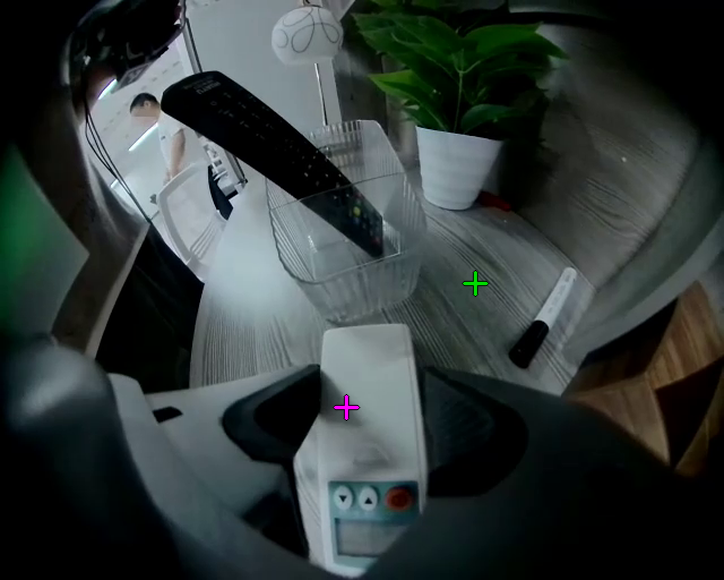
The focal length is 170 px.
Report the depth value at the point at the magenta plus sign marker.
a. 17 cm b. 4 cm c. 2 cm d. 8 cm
d.
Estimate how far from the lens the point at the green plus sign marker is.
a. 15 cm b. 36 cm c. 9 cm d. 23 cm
a.
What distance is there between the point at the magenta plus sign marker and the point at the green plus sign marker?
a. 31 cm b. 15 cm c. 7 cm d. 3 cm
b.
